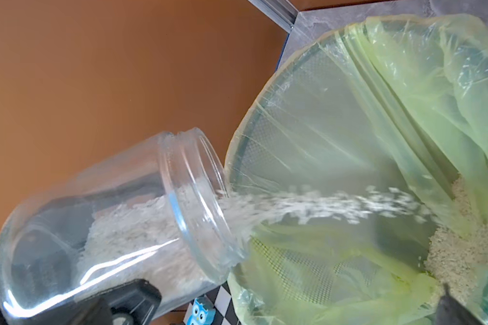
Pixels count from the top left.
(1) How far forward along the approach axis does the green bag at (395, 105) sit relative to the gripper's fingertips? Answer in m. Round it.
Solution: Still 0.21 metres.
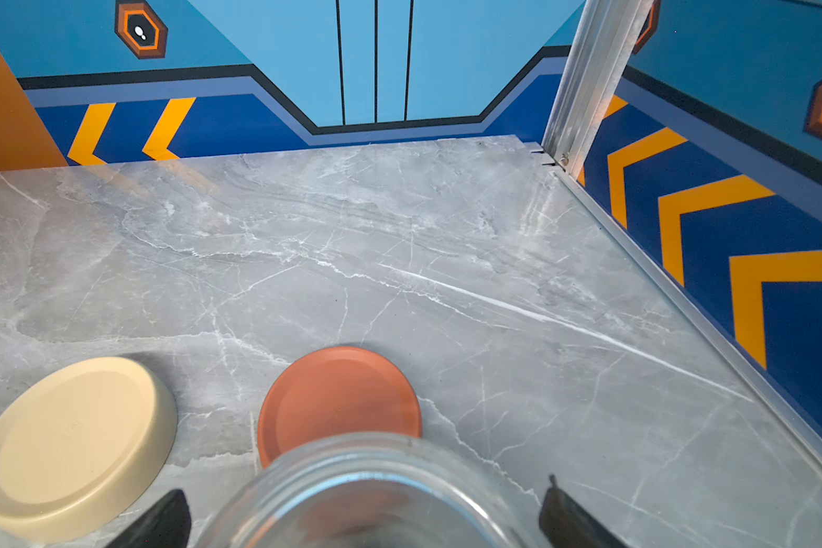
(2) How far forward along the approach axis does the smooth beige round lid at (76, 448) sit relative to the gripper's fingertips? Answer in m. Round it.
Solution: Still 0.06 metres.
